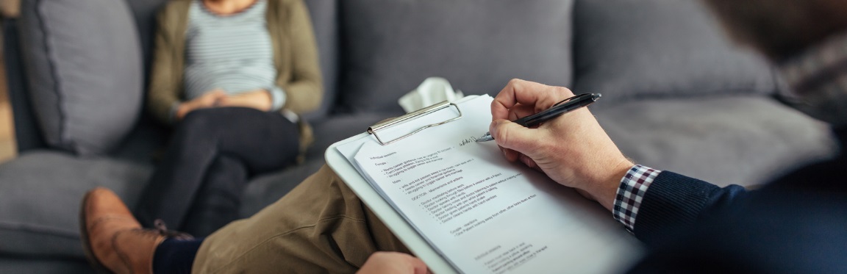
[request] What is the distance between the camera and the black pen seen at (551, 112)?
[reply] Around 63.1 centimeters.
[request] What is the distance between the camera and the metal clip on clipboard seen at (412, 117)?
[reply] Around 69.9 centimeters.
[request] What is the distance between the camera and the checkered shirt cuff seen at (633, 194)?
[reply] Around 58.0 centimeters.
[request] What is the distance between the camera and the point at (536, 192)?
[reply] Around 62.2 centimeters.
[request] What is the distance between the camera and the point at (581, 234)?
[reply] Around 57.8 centimeters.
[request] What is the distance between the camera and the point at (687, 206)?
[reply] Around 55.2 centimeters.
